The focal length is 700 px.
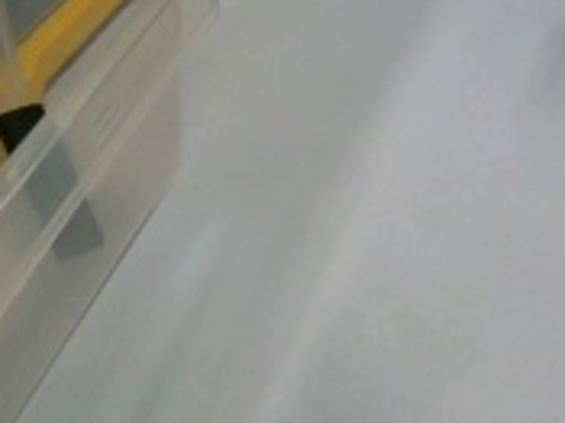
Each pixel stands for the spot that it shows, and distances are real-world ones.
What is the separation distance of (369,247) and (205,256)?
0.06 m

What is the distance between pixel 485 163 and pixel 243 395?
13.7cm

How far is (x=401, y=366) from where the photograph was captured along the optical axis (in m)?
0.23

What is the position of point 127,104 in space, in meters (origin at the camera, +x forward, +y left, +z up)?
(0.161, 0.036, 0.025)

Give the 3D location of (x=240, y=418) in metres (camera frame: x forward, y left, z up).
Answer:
(0.211, 0.013, -0.063)

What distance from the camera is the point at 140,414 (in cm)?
20.8

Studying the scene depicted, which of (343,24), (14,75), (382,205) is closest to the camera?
(14,75)

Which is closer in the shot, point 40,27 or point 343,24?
point 40,27

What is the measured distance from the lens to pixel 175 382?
8.50 inches

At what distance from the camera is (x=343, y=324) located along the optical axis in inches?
9.23

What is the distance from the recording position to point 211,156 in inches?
10.86

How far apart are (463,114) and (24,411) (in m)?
0.21

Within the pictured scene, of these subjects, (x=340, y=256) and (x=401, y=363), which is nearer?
(x=401, y=363)

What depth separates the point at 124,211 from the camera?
0.23 metres

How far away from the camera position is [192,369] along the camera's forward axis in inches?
8.64

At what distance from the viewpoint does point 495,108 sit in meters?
0.30

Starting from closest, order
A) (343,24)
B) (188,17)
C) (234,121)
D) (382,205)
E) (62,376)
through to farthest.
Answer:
(188,17) → (62,376) → (382,205) → (234,121) → (343,24)

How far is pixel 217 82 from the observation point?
30.2 cm

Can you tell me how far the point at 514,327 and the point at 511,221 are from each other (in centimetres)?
4.5

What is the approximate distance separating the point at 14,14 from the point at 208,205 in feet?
0.31

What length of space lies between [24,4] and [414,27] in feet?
0.61

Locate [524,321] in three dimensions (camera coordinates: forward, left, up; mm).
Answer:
(242, -80, -37)

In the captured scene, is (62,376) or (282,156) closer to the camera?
(62,376)
